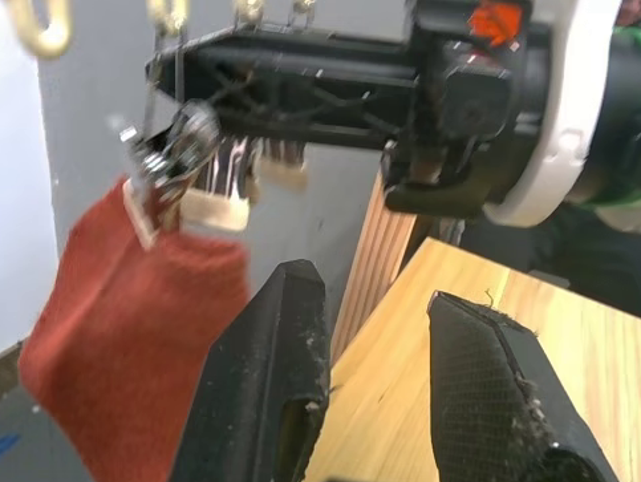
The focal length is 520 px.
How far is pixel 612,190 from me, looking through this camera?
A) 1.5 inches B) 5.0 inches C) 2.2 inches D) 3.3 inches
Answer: B
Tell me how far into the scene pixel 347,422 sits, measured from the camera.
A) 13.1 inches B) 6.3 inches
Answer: A
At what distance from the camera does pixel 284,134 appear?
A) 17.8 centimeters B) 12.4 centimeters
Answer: B
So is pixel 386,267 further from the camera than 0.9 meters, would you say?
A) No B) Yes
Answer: A
